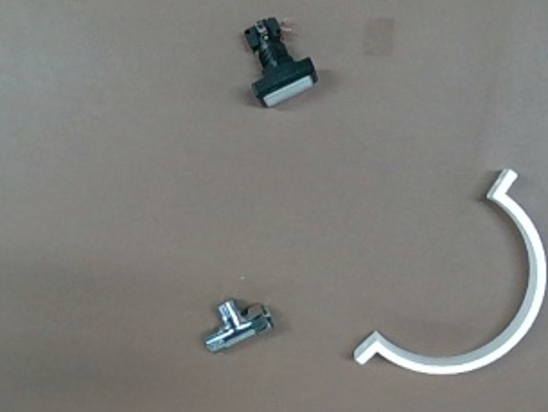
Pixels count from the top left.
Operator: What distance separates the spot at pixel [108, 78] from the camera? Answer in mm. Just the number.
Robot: 589
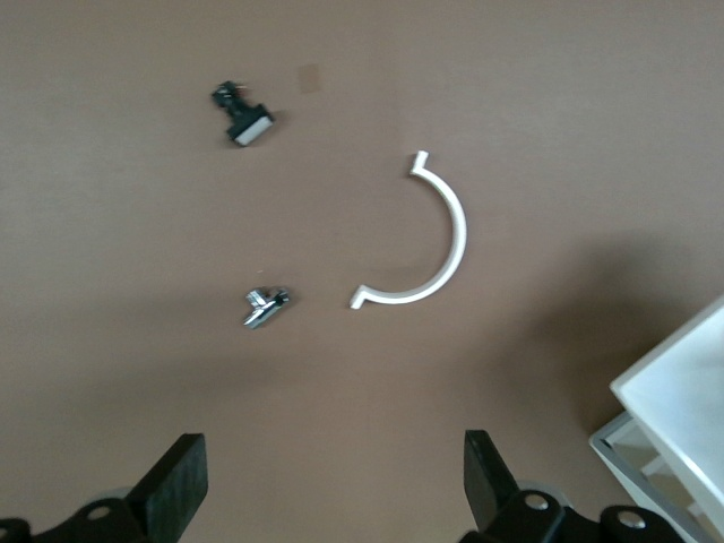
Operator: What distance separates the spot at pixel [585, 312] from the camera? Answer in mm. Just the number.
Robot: 546
